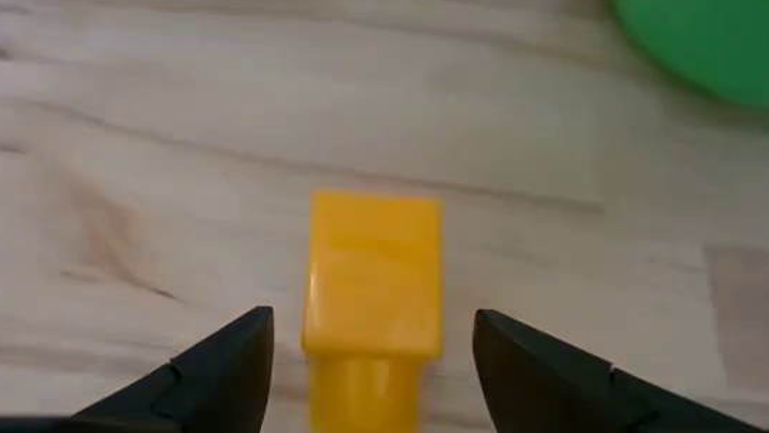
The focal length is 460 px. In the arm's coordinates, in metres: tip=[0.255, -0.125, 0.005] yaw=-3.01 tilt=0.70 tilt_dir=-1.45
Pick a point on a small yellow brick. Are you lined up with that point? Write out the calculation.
Small yellow brick: at (372, 310)
Where the gripper would land if lowered straight down: (377, 325)
Error right in the image ≈ -0.002 m
Error up in the image ≈ 0.003 m
Image right, in the arm's axes = (cos(yaw), sin(yaw)) = (cos(-3.01), sin(-3.01)) = (-0.991, -0.131)
Image up, in the arm's axes = (-sin(yaw), cos(yaw)) = (0.131, -0.991)
Move = error right · image right + error up · image up = -0.002 · (-0.991, -0.131) + 0.003 · (0.131, -0.991) = (0.002, -0.003) m
Goal = tip + move = (0.255, -0.125) + (0.002, -0.003) = (0.257, -0.128) m
Length of the move = √(0.002² + (-0.003)²) = 0.004 m
Lined up (within 0.02 m)? 0.004 < 0.02, so yes
